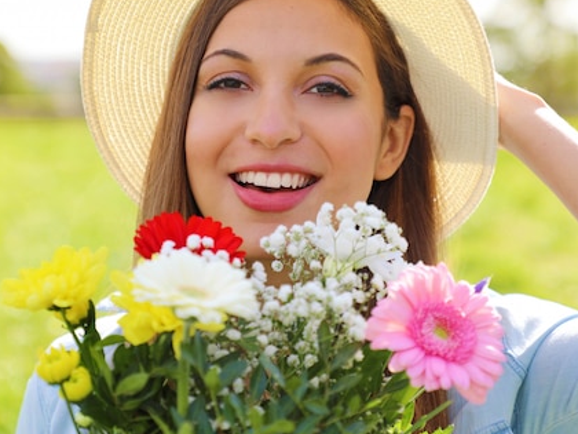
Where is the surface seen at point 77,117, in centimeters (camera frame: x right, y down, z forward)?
(-443, -208, 2142)

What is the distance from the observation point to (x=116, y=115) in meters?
2.59

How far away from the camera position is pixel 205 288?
1.13 metres

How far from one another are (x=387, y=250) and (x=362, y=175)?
82 cm

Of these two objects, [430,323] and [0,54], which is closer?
[430,323]

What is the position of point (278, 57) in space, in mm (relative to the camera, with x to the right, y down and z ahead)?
(-21, -323, 2077)

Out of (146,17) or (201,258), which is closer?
(201,258)

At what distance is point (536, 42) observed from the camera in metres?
22.4

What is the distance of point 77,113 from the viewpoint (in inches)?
891

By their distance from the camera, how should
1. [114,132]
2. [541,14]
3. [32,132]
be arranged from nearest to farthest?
[114,132], [32,132], [541,14]

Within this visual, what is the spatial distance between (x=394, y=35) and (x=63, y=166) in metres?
11.1

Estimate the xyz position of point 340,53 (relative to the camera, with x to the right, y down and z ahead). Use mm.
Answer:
(108, -342, 2144)

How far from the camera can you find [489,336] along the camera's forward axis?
1.22 metres

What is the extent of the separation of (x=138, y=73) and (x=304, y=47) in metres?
0.61

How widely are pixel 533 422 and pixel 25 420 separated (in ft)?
3.54

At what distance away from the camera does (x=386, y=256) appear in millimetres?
1352

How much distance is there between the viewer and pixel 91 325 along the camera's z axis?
1297mm

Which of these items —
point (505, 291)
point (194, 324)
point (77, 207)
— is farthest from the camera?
point (77, 207)

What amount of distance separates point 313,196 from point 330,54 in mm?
306

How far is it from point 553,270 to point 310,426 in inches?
263

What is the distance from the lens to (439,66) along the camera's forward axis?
2438mm

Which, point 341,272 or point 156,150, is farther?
point 156,150

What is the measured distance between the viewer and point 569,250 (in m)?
8.28
